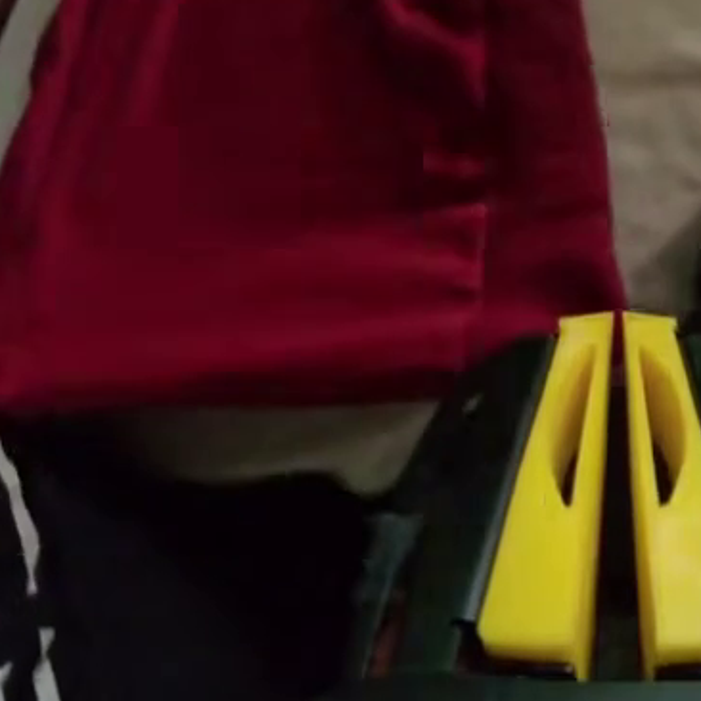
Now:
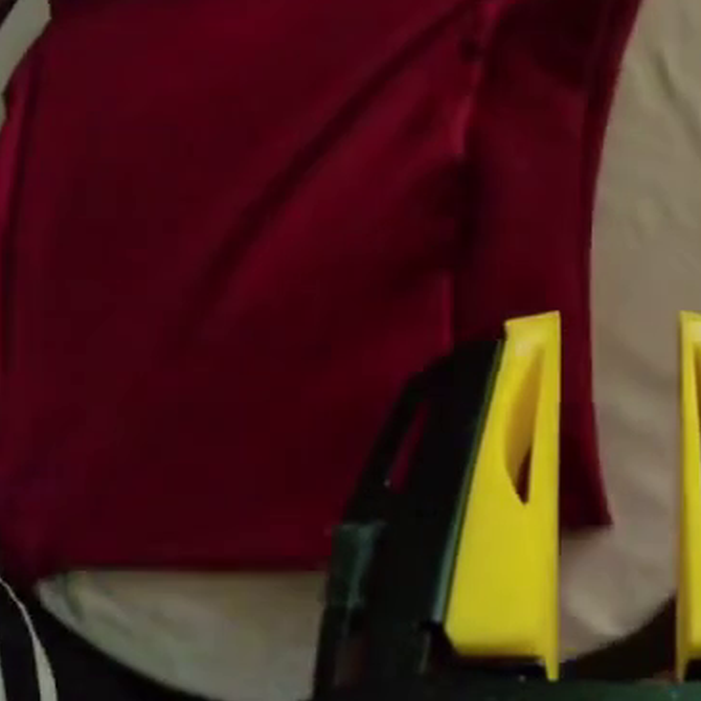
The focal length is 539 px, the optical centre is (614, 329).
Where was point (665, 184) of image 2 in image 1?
out of view
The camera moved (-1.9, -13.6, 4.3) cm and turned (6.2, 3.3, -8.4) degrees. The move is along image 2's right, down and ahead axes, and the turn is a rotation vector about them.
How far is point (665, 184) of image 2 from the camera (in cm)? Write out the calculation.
Match in image 1: out of view, so can't triangulate
Estimated depth ≈ 27.5 cm
